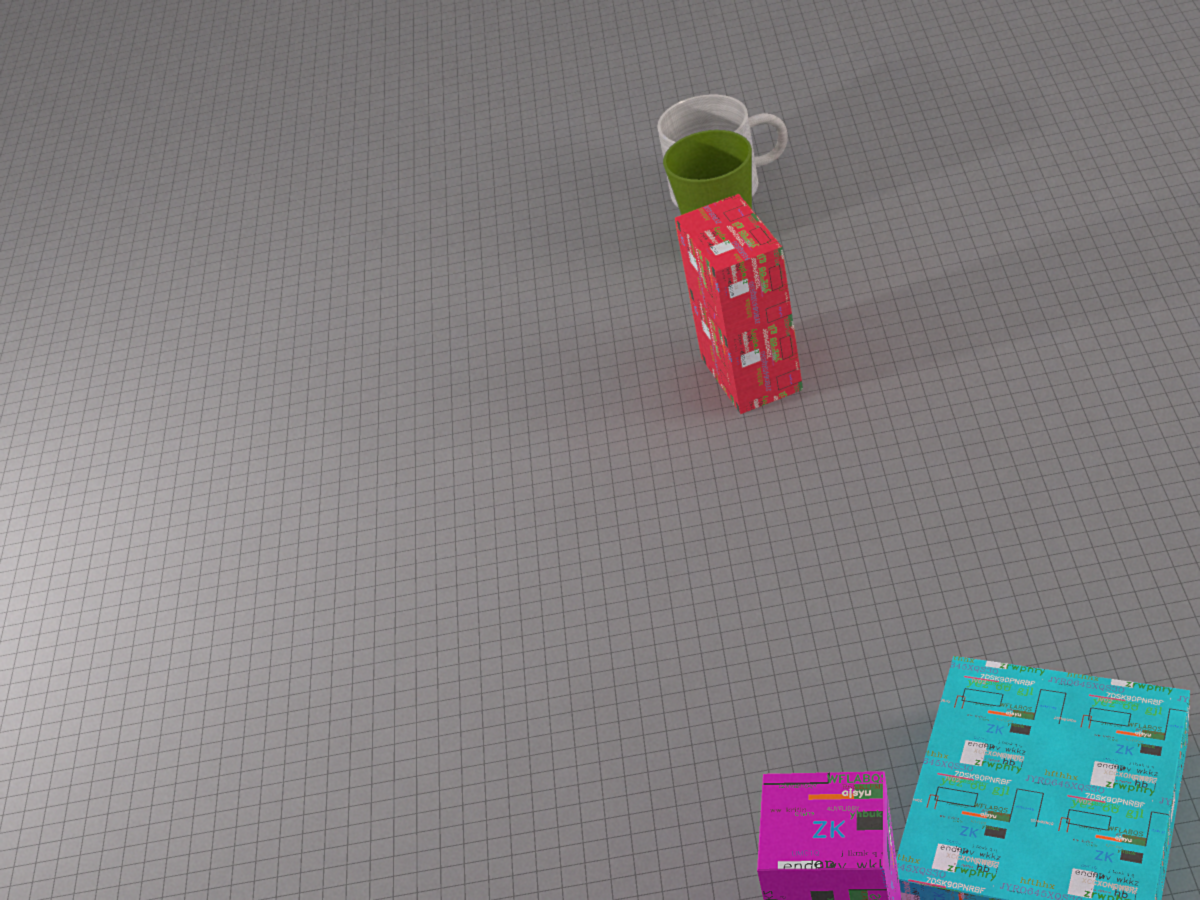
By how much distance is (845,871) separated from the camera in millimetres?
1043

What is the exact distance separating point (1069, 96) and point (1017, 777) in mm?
909

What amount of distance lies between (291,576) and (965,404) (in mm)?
598

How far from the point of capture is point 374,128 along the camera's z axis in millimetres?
2113

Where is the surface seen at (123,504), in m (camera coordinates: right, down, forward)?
(-0.438, 0.050, 1.708)

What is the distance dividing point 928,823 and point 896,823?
0.250ft

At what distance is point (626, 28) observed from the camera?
217.3 centimetres

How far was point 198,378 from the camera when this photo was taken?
1.828 m

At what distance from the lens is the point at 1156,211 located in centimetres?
174.3

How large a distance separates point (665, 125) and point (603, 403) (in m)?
0.346

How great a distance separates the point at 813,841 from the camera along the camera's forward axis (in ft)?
3.473

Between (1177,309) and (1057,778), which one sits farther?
(1177,309)

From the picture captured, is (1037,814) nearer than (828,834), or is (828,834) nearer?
(828,834)

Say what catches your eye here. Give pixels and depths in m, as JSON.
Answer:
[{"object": "box", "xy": [740, 302], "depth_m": 1.564}]

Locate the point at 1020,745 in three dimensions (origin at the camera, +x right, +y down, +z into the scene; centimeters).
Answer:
(28.5, 20.0, 125.7)

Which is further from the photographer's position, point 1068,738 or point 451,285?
point 451,285

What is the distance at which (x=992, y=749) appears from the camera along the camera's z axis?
1259 mm

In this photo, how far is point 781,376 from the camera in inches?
64.21
